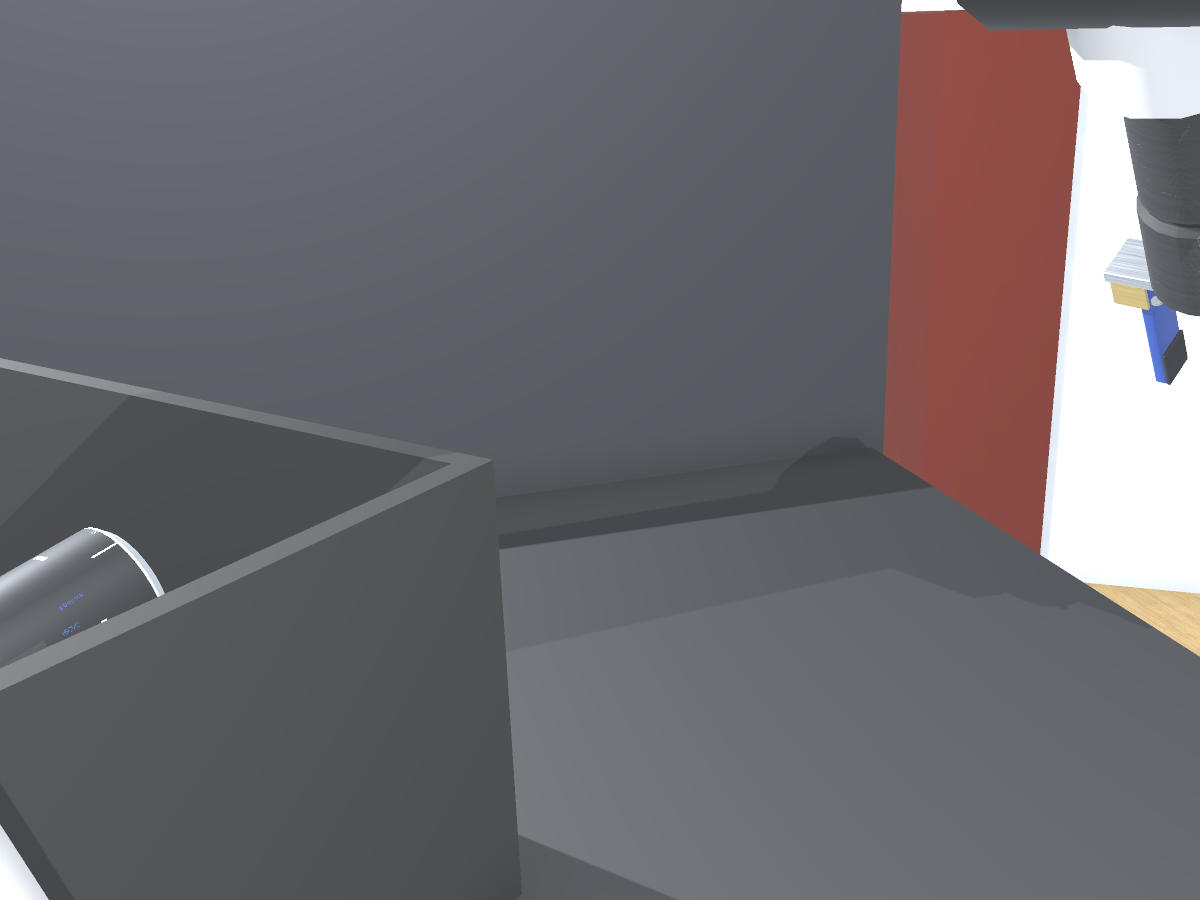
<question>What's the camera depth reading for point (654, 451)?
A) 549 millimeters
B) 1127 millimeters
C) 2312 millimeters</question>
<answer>B</answer>
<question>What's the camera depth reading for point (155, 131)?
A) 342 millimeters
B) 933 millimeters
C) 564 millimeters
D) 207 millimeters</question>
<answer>B</answer>
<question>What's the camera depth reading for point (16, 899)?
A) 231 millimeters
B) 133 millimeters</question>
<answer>A</answer>
